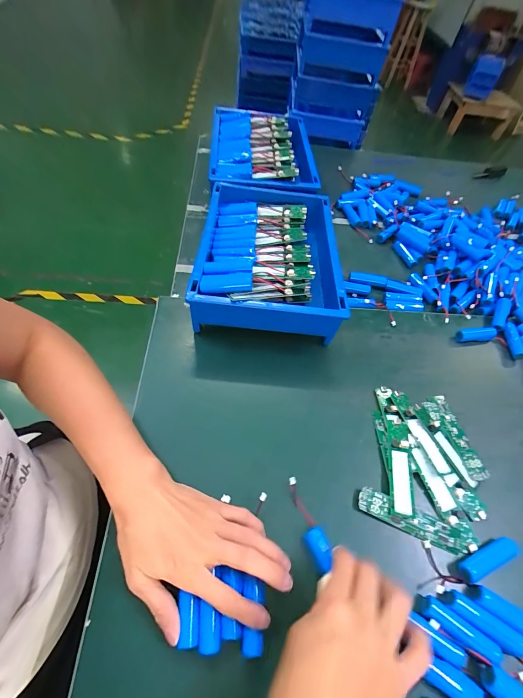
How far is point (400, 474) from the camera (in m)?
0.377
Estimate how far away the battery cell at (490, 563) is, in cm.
32.8
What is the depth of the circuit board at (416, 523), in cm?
34.8
